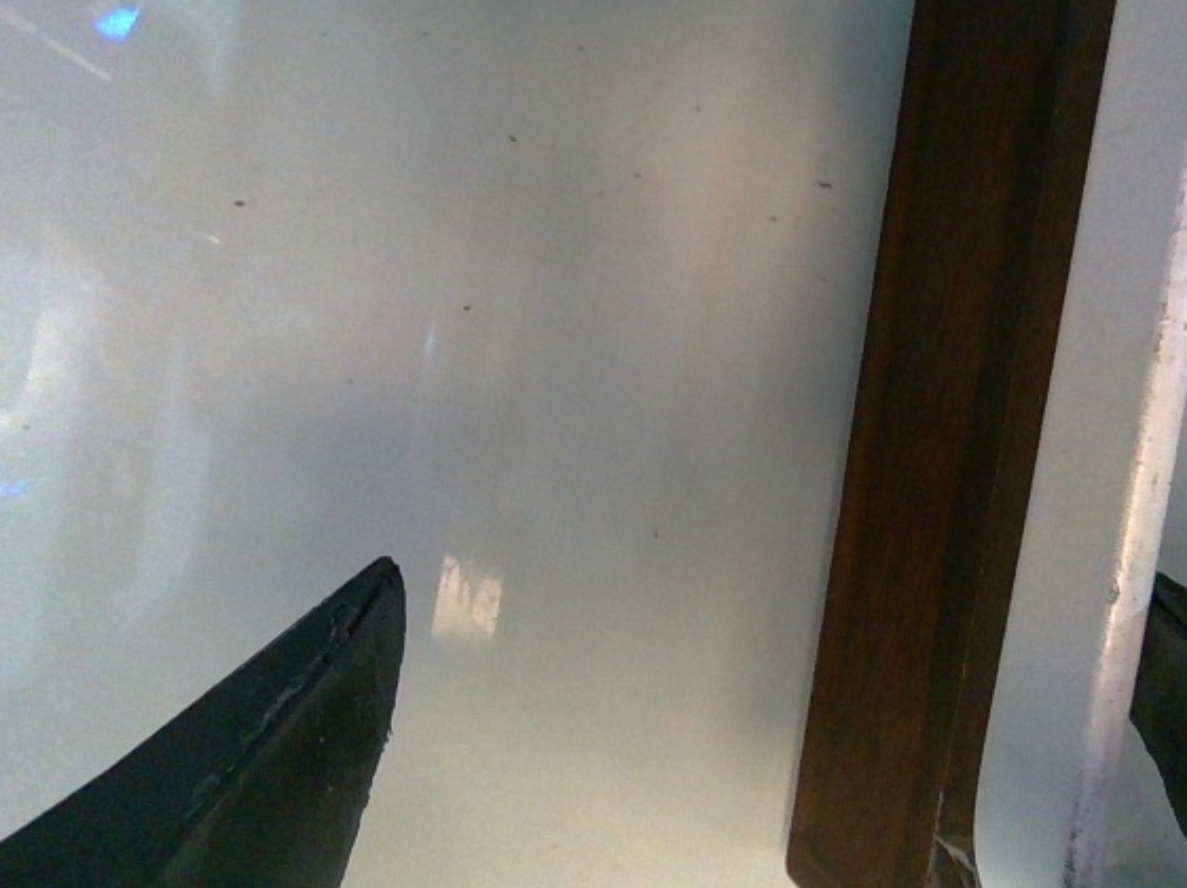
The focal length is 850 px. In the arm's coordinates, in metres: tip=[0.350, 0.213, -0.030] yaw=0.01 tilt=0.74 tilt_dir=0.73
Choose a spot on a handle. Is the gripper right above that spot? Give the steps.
Handle: at (1122, 411)
Going straight down, the gripper lands at: (401, 450)
Gap right in the image ≈ 0.022 m
Gap up in the image ≈ 0.024 m
Image right, in the arm's axes = (cos(yaw), sin(yaw)) = (cos(0.01), sin(0.01)) = (1.000, 0.010)
Image up, in the arm's axes = (-sin(yaw), cos(yaw)) = (-0.010, 1.000)
Move = gap right * image right + gap up * image up = 0.022 * (1.000, 0.010) + 0.024 * (-0.010, 1.000) = (0.022, 0.024) m
Target = tip + move = (0.350, 0.213) + (0.022, 0.024) = (0.372, 0.237) m
Length of the move = sqrt(0.022^2 + 0.024^2) = 0.033 m
Lined up (within 0.02 m)? 0.033 >= 0.02, so no
